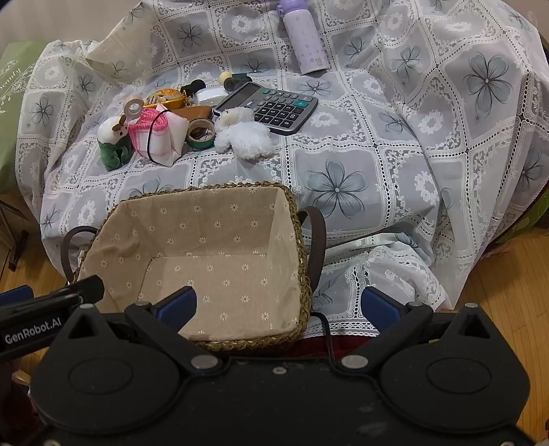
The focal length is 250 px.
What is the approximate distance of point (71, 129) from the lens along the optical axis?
41.3cm

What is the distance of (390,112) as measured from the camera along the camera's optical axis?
38.6cm

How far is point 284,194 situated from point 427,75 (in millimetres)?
272

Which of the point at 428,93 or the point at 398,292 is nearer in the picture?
the point at 398,292

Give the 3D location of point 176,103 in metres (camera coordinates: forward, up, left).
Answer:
(0.412, 0.229, 0.198)

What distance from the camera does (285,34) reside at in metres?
0.459

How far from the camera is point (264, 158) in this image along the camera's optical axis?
30.9cm

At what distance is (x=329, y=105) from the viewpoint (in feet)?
1.277

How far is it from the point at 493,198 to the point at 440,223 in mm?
103

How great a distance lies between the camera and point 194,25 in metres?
0.413

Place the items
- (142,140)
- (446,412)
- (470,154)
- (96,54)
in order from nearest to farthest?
(446,412) < (470,154) < (142,140) < (96,54)

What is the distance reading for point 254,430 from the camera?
3.6 centimetres

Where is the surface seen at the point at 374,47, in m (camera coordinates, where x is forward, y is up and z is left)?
(0.387, 0.346, -0.180)

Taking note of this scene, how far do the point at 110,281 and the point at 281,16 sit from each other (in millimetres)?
570

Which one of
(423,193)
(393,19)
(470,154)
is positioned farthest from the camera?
(393,19)

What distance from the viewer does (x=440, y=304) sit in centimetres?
25.9

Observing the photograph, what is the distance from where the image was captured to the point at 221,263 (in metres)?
0.326

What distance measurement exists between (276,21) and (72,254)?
2.076 ft

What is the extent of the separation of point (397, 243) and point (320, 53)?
0.405 m

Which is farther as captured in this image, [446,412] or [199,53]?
[199,53]

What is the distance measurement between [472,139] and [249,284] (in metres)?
0.323

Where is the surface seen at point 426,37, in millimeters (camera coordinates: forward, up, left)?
(268, 292, -223)

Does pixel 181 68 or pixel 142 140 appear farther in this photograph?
pixel 181 68
